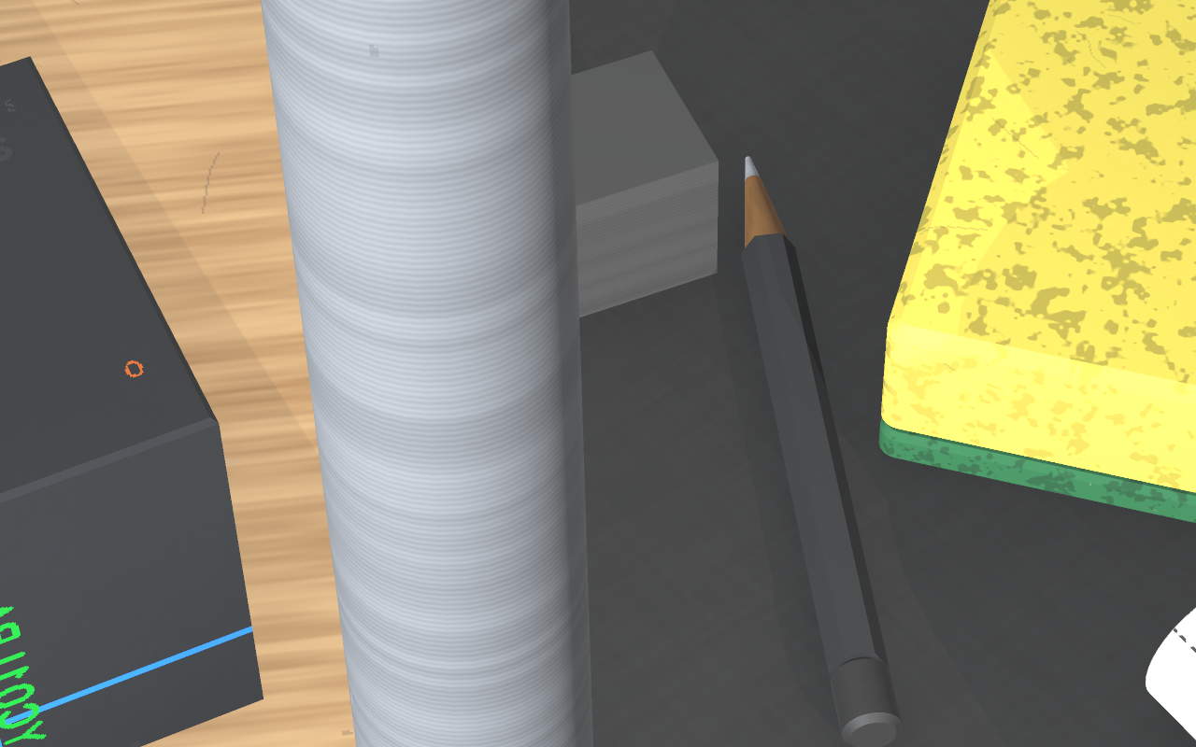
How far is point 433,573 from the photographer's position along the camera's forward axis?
0.259 m

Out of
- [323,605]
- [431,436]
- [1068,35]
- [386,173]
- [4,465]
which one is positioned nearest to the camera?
[386,173]

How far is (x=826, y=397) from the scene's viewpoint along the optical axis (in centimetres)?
51.7

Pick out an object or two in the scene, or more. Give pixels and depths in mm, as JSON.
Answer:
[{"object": "pencil", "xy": [817, 478], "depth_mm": 503}]

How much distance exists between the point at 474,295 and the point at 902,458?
11.20 inches

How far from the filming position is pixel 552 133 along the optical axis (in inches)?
9.04

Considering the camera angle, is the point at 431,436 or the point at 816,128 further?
the point at 816,128

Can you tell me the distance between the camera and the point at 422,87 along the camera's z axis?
219 millimetres

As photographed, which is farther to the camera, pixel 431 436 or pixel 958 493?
pixel 958 493

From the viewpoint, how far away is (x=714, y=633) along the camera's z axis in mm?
496

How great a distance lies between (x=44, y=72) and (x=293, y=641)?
12.3 centimetres

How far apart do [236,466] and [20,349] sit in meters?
0.072

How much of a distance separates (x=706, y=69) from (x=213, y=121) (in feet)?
0.270

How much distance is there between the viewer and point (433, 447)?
247 mm

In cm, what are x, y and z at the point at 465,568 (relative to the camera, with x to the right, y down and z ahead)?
(-1.0, 1.5, 25.9)

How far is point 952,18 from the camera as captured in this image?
57.5 centimetres

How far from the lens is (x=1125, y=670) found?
49.0cm

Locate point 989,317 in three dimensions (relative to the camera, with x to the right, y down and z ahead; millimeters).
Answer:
(56, -8, 495)
